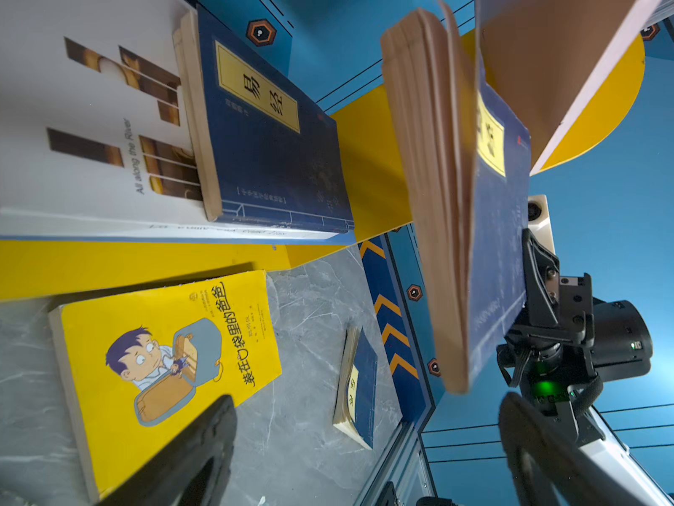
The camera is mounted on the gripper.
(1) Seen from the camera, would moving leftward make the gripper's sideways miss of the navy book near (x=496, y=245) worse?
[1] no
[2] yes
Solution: [2]
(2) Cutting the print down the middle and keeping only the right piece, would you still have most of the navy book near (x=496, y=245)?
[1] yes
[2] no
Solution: [1]
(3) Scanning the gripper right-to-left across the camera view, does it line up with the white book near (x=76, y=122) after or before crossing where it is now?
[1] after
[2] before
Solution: [1]
